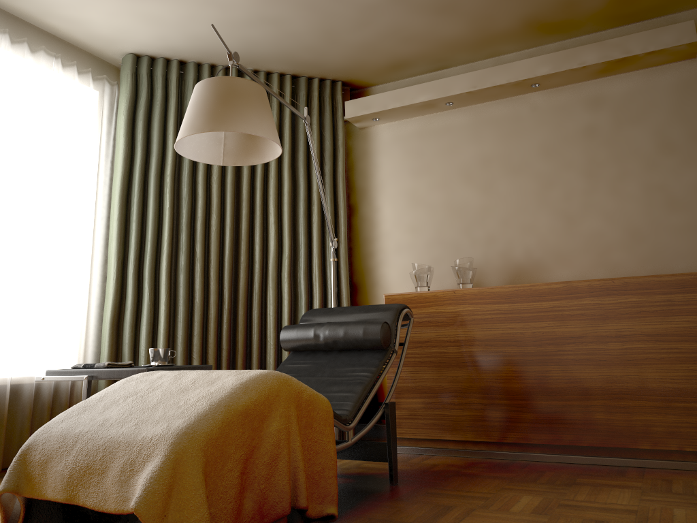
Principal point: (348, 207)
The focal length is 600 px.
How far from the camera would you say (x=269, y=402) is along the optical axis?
6.17 ft

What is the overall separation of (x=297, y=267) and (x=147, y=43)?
1710mm

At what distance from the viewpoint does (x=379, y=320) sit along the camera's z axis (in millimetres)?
2945

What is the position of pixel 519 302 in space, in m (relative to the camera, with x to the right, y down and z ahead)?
(0.92, 0.51, 3.24)

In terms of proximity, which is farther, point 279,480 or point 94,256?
point 94,256

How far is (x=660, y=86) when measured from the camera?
3539mm

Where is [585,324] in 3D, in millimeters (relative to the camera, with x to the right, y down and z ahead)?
(1211, 597, 3068)

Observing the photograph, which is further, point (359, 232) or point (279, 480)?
point (359, 232)

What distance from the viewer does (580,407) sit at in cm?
300

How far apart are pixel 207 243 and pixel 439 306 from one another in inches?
60.1

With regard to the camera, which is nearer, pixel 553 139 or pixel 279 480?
pixel 279 480

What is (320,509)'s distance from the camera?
2.01 metres

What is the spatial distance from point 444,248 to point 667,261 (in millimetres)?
1296

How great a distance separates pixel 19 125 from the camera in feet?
10.7

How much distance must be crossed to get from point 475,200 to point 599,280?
105 centimetres

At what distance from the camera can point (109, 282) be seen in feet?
11.8

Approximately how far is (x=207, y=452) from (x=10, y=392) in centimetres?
201

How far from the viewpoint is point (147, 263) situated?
3.64m

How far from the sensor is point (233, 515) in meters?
1.66

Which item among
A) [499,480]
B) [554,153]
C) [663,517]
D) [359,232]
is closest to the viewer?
[663,517]

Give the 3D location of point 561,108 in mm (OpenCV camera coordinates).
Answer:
(1343, -621, 3783)

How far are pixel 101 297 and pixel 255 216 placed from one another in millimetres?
1061

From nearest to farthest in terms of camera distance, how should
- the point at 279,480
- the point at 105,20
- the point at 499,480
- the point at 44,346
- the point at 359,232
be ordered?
the point at 279,480
the point at 499,480
the point at 44,346
the point at 105,20
the point at 359,232
